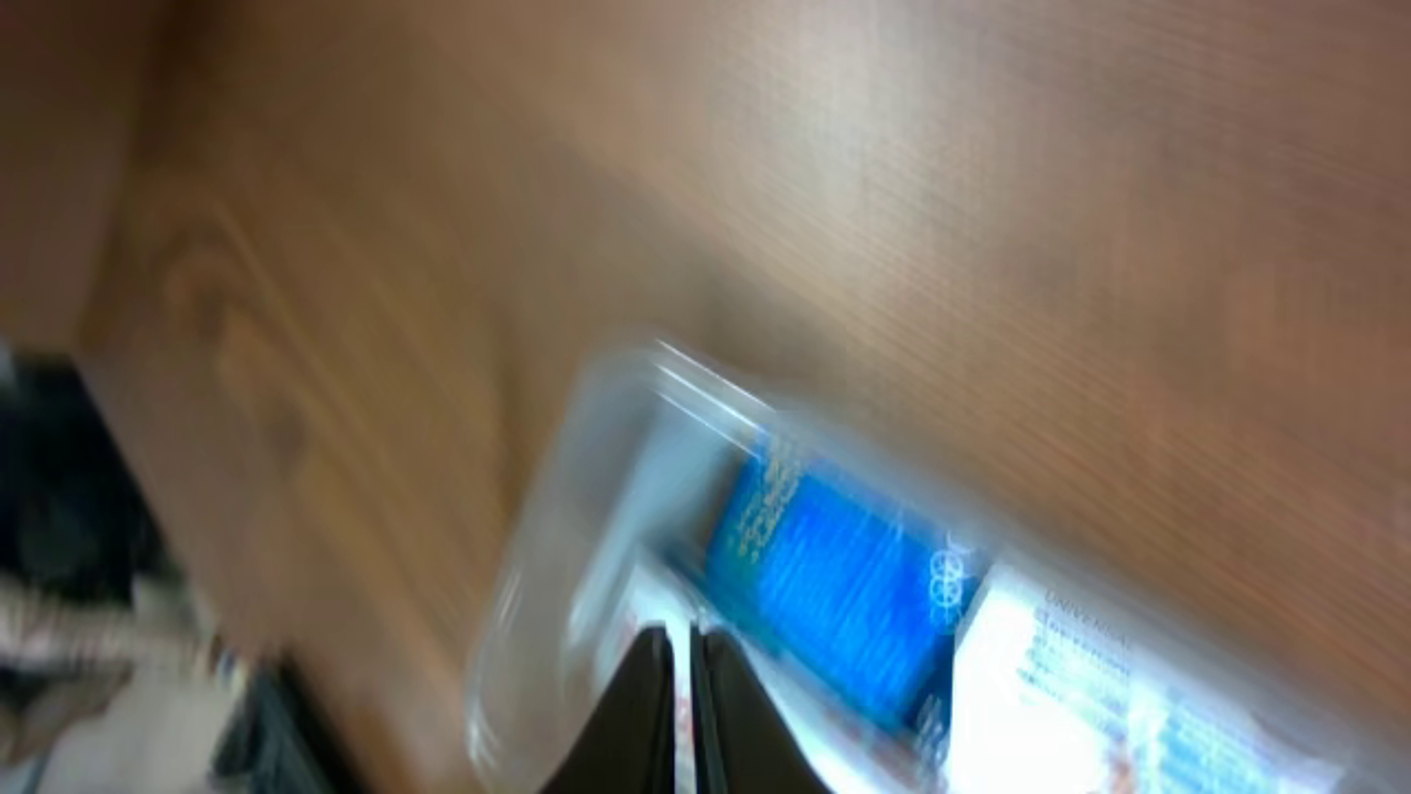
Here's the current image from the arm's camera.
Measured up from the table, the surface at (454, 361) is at 0 inches.
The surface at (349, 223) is 0 inches above the table.
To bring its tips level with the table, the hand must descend 6 inches.
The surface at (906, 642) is 1 inch above the table.
